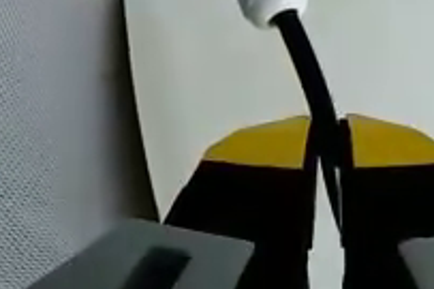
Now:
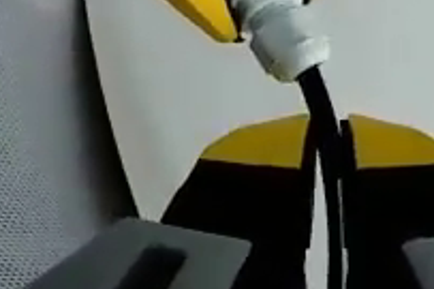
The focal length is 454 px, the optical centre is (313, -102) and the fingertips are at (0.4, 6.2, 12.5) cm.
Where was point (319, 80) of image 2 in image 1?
[300, 30]
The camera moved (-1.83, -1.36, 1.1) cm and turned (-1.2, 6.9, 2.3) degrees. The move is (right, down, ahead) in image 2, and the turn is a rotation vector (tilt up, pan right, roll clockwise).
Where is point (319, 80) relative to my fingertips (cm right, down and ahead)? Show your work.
Match in image 1: (300, 30)
Lens distortion: significant, but it mostly cancels in the depth
Corrected for the turn = (300, 30) rotated by (1.2, -6.9, -2.3) degrees = (250, 23)
Disparity in x = 250 − 319 = -69 px
Pixels from centre = 250 − 313 = -63 px
Depth = (focal length × move right − pixels from centre × move ahead) ÷ disparity = (454 × (-1.83) − (-63) × 1.1) ÷ (-69) = (-830.82 − (-69.3)) ÷ (-69) = -761.52 ÷ (-69) = 11.0 cm
Right of the camera ≈ 0.2 cm
Down from the camera ≈ 4.7 cm
Offset = (right, down, depth) − fingertips = (0.2, 4.7, 11.0) − (0.4, 6.2, 12.5) = (-0.2, -1.5, -1.5) cm
Between the fingers? maybe
